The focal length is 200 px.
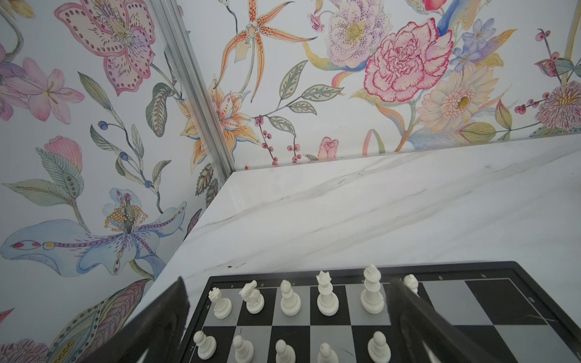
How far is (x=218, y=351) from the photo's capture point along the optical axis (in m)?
0.199

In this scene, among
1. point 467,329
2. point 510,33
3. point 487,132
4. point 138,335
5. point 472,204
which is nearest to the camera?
point 138,335

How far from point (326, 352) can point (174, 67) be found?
515mm

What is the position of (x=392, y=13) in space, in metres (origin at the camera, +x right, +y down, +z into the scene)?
(0.191, -0.277, 0.372)

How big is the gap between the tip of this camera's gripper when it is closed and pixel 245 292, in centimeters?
12.6

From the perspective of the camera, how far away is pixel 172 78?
0.424 m

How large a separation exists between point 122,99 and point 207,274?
288 mm

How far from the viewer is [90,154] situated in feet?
0.911

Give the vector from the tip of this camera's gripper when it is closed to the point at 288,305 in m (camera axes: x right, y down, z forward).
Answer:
(0.002, 0.073, 0.115)

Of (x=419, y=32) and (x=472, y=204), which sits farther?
(x=419, y=32)

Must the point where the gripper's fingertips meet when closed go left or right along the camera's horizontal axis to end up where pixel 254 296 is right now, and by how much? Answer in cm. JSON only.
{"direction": "left", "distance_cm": 3.3}

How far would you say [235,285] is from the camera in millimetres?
237

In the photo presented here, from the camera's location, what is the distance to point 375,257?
9.71 inches

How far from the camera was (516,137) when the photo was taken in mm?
423

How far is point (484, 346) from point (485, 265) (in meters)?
0.083

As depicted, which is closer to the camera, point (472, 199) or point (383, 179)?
point (472, 199)

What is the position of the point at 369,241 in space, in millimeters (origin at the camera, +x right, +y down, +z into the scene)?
(107, 81, 268)

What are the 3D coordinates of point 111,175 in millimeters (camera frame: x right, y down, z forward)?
(-261, 0, 301)

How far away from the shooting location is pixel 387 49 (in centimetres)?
39.8

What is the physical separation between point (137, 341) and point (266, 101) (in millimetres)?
465

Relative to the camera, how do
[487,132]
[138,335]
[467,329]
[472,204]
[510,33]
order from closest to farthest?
[138,335], [467,329], [472,204], [510,33], [487,132]

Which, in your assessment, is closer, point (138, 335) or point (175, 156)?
point (138, 335)

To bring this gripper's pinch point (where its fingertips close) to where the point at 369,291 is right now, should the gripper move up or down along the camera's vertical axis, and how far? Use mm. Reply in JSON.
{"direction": "down", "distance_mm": 53}

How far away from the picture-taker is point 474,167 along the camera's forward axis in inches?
13.56

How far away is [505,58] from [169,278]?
66.8cm

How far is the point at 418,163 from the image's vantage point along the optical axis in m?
0.389

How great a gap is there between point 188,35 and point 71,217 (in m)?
0.376
